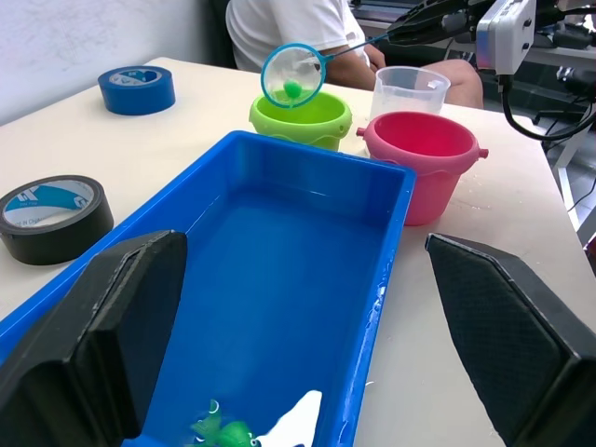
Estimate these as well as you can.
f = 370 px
How far away from the viewer does the spot at (473, 219) sit? (Unit: mm) Number only.
423

How far from the camera would you say the spot at (500, 73) is? (Unit: mm) Number only.
274

The spot at (371, 329) and the spot at (542, 258): which of them is farther from the lens?
spot at (542, 258)

